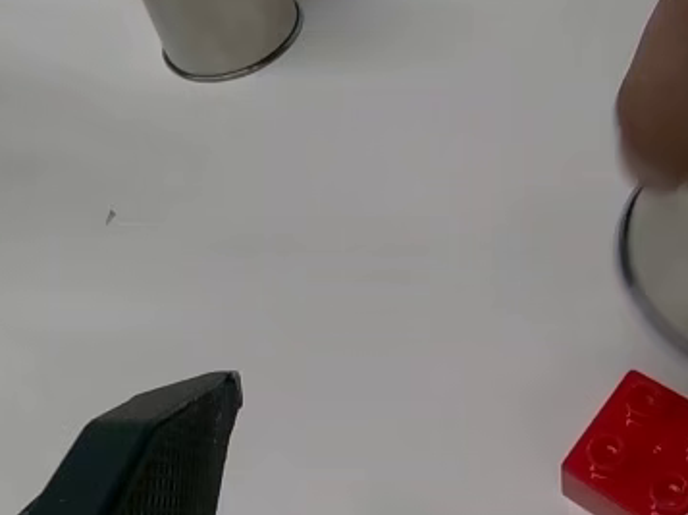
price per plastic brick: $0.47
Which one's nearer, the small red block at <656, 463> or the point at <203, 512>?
point at <203, 512>
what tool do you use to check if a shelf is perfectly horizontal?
a spirit level
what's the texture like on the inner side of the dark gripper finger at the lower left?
it has a fine, grid-like ridged texture.
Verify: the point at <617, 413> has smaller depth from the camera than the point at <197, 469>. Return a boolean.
False
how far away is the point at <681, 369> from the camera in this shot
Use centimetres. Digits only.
19.6
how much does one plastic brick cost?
$0.47 each
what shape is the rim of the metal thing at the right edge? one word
round
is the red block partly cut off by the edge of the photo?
yes, it's cut off
